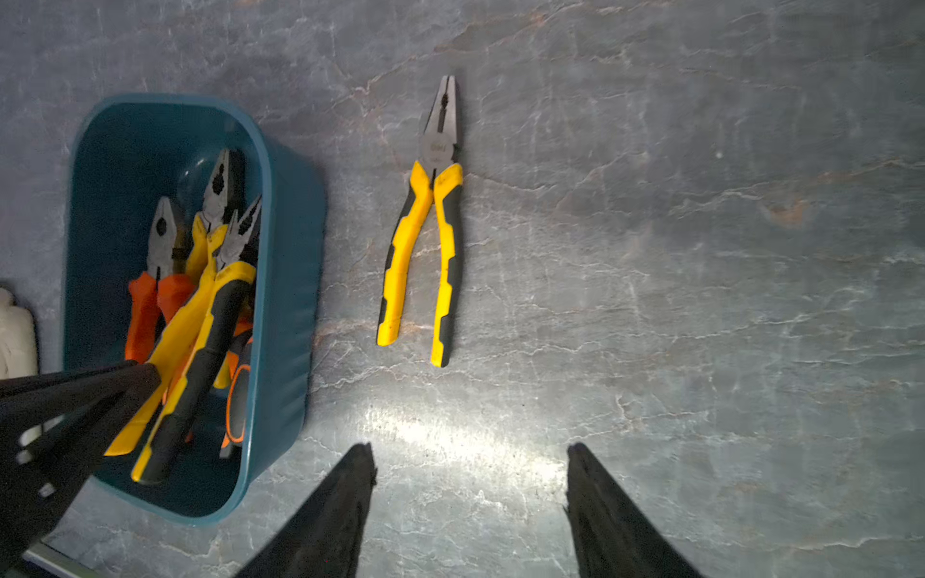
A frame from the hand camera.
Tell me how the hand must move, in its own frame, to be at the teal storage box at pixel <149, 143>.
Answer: 23.4 centimetres to the left, 6.6 centimetres up, 19.0 centimetres forward
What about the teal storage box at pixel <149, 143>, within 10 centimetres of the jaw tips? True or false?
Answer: false
